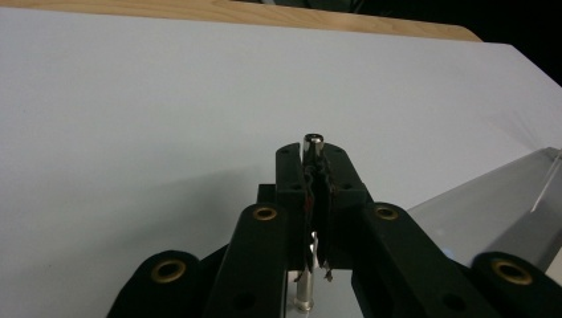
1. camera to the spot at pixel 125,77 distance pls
6.1 in
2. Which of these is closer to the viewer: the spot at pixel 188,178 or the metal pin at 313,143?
the metal pin at 313,143
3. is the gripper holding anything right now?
yes, it's holding a shiny metal pin-like piece between its jaws.
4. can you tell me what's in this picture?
a black two-fingered gripper with brass-coloured fittings is closed around a shiny metal piece above a white surface, with a clear plastic-looking object off to the right.
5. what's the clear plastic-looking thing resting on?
the white surface
